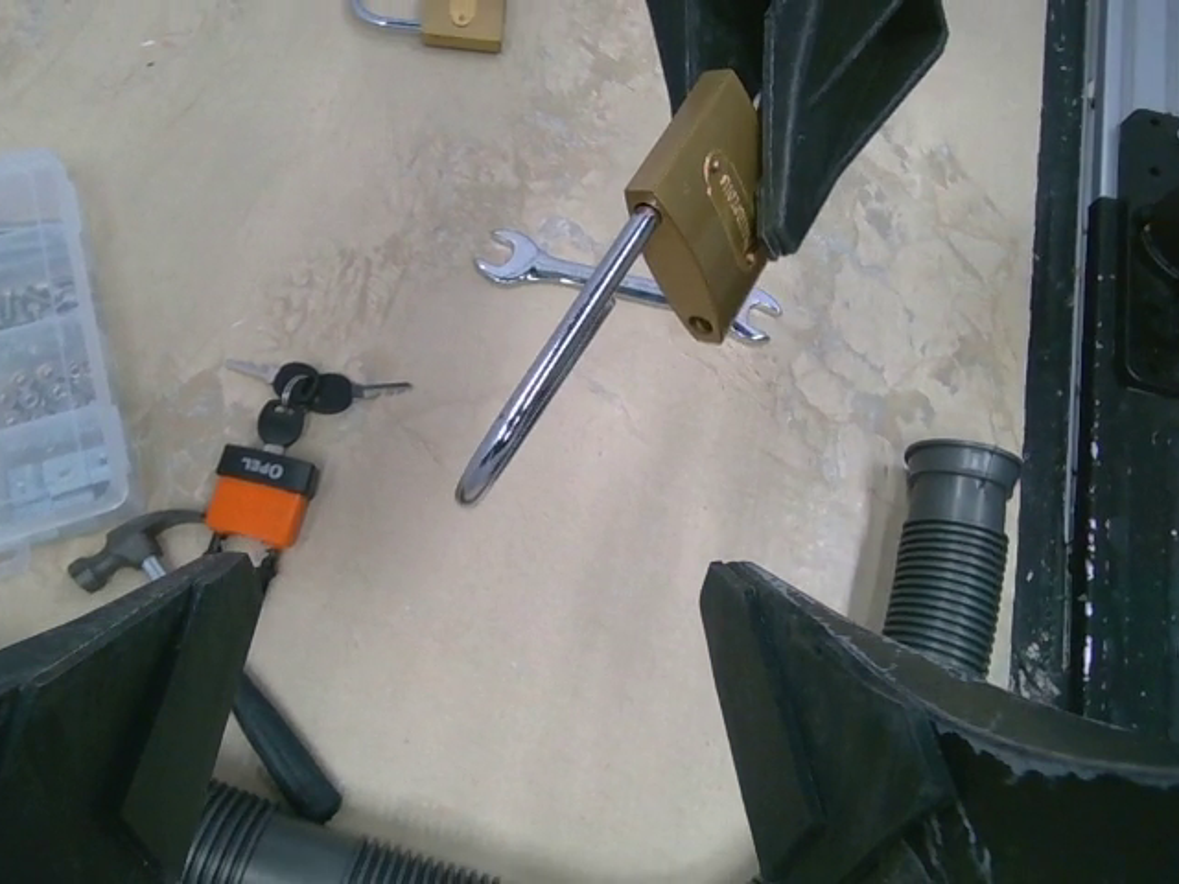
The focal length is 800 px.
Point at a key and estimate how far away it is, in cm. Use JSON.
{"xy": [341, 391], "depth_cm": 41.7}
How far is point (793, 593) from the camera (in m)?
0.118
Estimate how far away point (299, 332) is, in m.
0.431
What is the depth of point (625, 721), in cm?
37.5
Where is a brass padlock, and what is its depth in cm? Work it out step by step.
Position in the image: (699, 174)
Endpoints: (688, 94), (701, 338)
Span in pixels = √((701 - 688)² + (338 - 94)²) = 244 px
Real span ≈ 6.4 cm
Distance from the camera = focal length · real span / span in pixels = 800 · 6.4 / 244 = 21.0 cm
